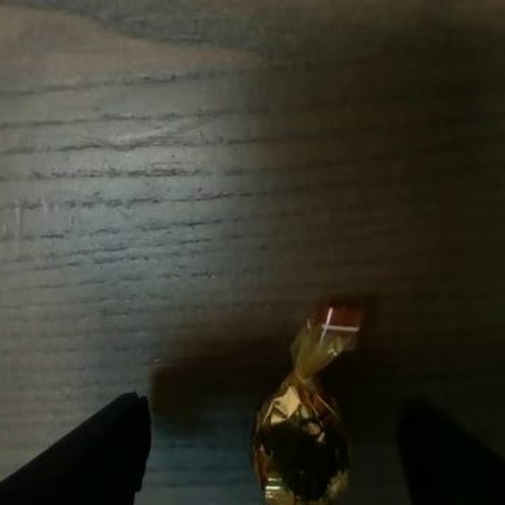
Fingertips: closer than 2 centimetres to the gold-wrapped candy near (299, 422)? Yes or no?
Yes
